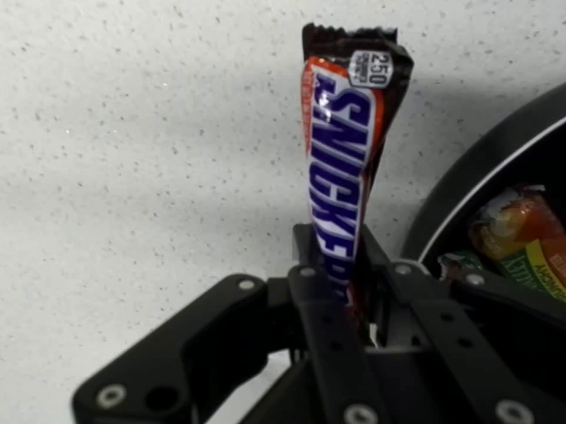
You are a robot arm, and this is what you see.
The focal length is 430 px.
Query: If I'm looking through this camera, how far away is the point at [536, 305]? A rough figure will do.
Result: around 12 cm
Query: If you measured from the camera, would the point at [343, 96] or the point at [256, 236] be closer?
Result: the point at [343, 96]
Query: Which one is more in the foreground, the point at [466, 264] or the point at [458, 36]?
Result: the point at [458, 36]
